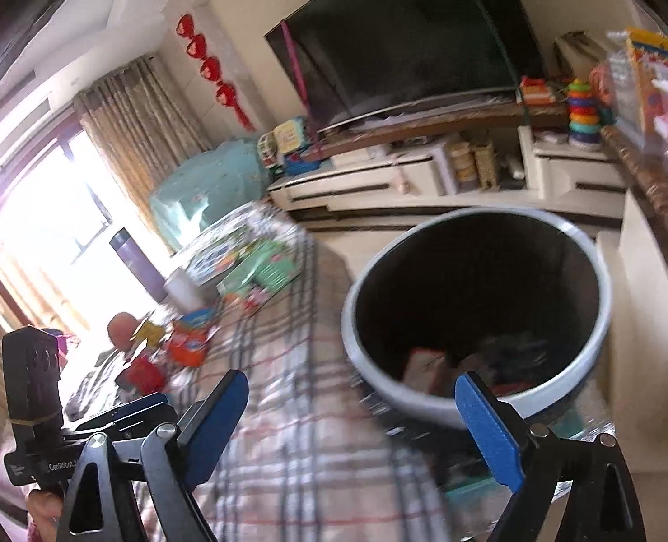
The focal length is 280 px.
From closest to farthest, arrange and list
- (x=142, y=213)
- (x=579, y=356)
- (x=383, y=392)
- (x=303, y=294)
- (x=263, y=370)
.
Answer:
(x=579, y=356), (x=383, y=392), (x=263, y=370), (x=303, y=294), (x=142, y=213)

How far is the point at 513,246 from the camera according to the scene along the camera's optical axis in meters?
0.213

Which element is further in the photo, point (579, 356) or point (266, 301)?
point (266, 301)

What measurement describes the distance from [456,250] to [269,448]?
0.765 feet

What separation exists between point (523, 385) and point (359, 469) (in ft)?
0.630

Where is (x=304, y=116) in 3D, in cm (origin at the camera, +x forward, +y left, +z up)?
(150.6, 19.1, 95.1)

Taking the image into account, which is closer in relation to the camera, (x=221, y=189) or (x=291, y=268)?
(x=291, y=268)

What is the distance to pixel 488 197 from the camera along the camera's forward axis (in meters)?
0.899

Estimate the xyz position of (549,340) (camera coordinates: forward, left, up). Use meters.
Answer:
(0.202, -0.209, -0.063)

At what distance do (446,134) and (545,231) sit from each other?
993 millimetres

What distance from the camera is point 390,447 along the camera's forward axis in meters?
0.140

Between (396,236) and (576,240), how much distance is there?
1.031m

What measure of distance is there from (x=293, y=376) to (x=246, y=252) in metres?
0.250

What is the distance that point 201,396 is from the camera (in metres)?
0.241

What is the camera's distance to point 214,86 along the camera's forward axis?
168.2cm

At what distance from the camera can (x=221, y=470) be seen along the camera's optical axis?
0.163m

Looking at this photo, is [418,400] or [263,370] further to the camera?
[263,370]

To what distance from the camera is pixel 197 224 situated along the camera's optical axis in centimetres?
159.3

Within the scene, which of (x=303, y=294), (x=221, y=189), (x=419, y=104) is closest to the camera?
(x=303, y=294)

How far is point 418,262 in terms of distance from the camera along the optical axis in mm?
250

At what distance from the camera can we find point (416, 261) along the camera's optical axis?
250mm

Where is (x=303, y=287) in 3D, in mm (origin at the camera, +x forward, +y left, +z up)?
(297, 33, -17)

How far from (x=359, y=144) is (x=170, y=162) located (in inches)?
74.72
